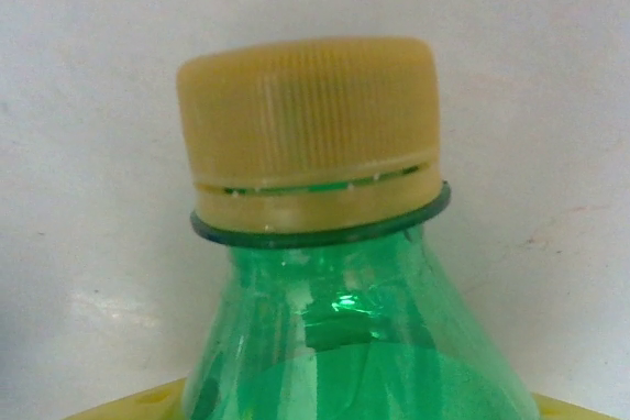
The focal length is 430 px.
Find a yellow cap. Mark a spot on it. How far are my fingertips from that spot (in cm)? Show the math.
Where the fingertips would meet: pixel (355, 405), depth ≈ 9.4 cm
Yellow cap: pixel (311, 129), depth ≈ 7.2 cm
Ahead = object depth − fingertip depth = 7.2 − 9.4 = -2.2 cm
Right of the fingertips ≈ -0.8 cm
Down from the fingertips ≈ -5.4 cm
Total distance = √(ahead² + right² + down²) = √((-2.2)² + (-0.8)² + (-5.4)²) = 5.9 cm
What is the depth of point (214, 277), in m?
0.094
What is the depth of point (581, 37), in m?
0.082
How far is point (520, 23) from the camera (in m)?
0.080
